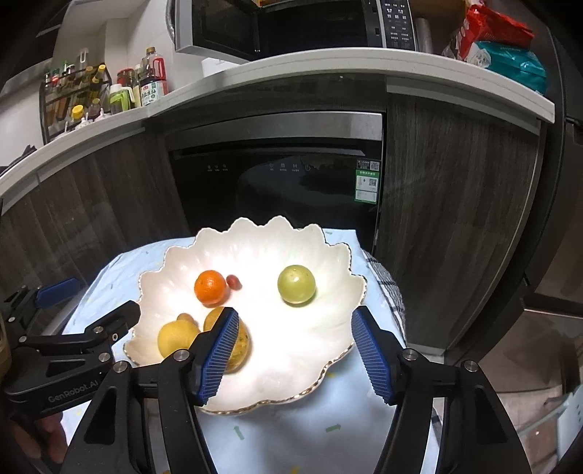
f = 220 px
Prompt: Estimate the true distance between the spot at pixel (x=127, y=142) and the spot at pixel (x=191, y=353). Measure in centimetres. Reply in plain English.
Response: That's roughly 66.9 cm.

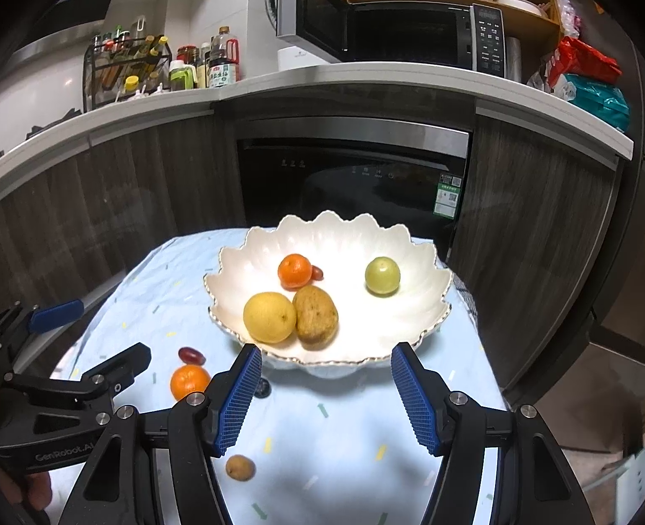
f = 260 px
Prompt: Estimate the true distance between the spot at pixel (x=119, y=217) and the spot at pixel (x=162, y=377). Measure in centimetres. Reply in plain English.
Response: That's roughly 44.2 cm.

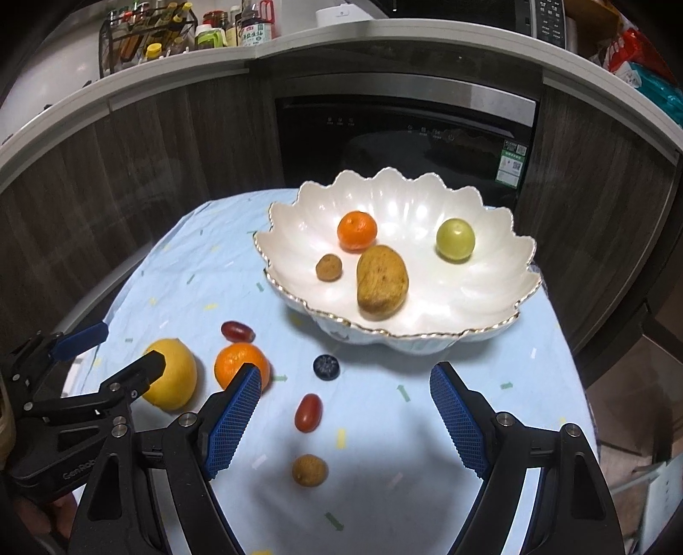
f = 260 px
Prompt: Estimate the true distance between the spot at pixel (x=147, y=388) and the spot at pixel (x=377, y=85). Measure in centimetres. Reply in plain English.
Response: That's roughly 56.5 cm.

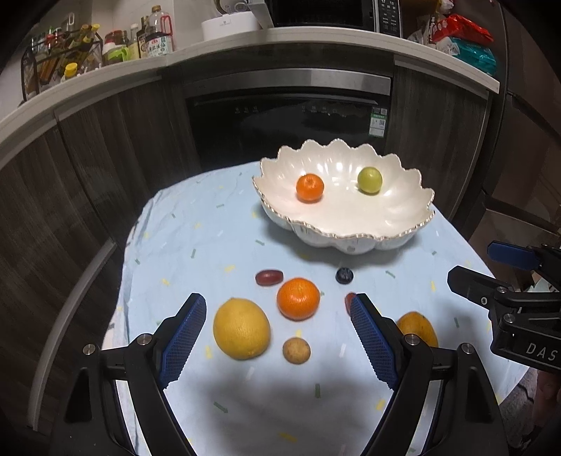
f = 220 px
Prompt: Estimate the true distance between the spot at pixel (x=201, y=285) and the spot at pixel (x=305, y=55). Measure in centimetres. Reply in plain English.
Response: That's roughly 54.9 cm.

